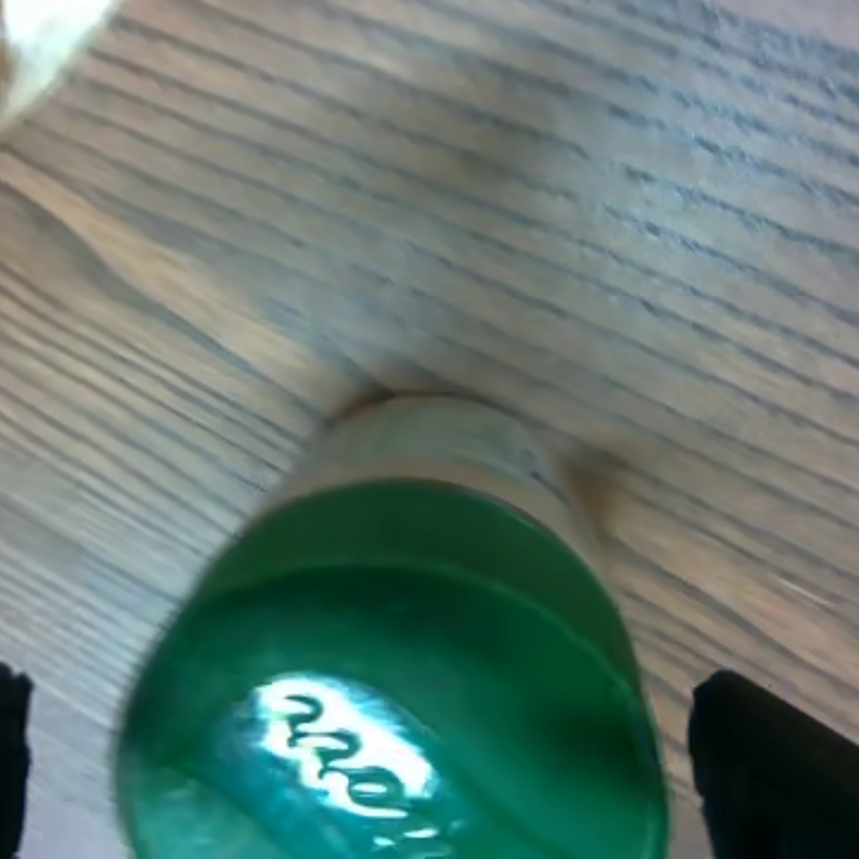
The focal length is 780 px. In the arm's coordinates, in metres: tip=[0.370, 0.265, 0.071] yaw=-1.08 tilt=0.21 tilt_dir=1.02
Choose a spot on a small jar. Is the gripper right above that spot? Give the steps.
Small jar: at (387, 693)
Where the gripper would land: (378, 709)
Error right in the image ≈ 0.003 m
Error up in the image ≈ 0.011 m
Image right, in the arm's axes = (cos(yaw), sin(yaw)) = (cos(-1.08), sin(-1.08)) = (0.471, -0.882)
Image up, in the arm's axes = (-sin(yaw), cos(yaw)) = (0.882, 0.471)
Move = error right * image right + error up * image up = 0.003 * (0.471, -0.882) + 0.011 * (0.882, 0.471) = (0.011, 0.003) m
Target = tip + move = (0.370, 0.265) + (0.011, 0.003) = (0.381, 0.268) m
Length of the move = sqrt(0.011^2 + 0.003^2) = 0.011 m
Lined up (within 0.02 m)? 0.011 < 0.02, so yes
